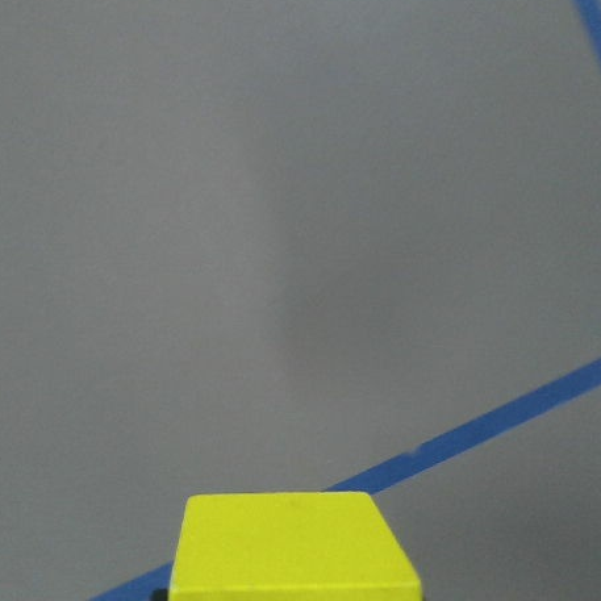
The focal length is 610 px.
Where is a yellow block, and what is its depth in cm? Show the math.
Position in the image: (250, 547)
Opposite edges: (179, 546), (399, 546)
Apparent size = 399 − 179 = 220 px
Physical size ≈ 4.5 cm
Distance = focal length × physical size ÷ apparent size = 610 × 4.5 ÷ 220 = 12.5 cm
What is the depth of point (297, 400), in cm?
26.2
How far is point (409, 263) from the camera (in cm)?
26.6
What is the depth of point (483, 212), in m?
0.268
